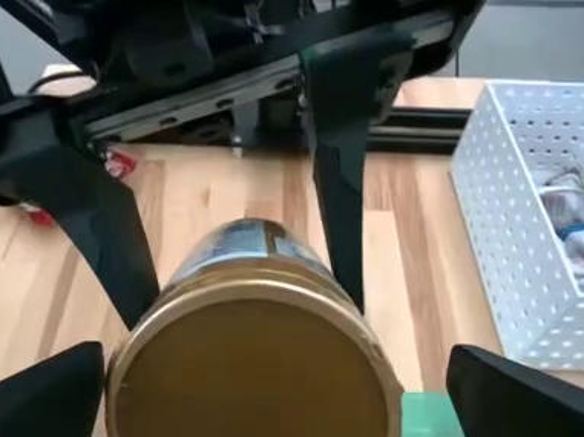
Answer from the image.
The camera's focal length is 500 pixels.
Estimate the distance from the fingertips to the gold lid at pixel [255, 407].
around 0.013 m

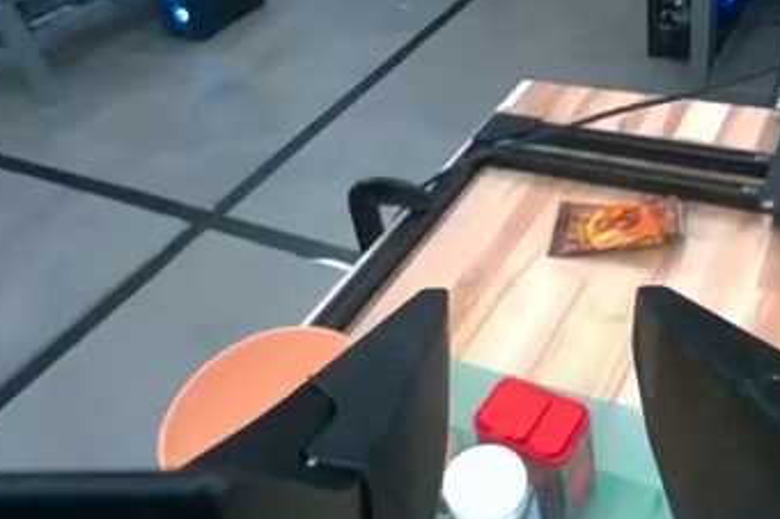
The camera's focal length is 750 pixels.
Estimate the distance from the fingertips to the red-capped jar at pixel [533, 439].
around 0.360 m

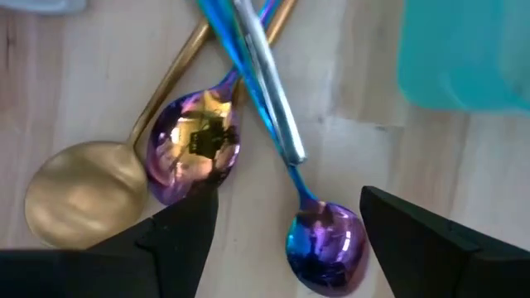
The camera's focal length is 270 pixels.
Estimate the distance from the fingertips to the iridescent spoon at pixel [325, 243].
around 0.039 m

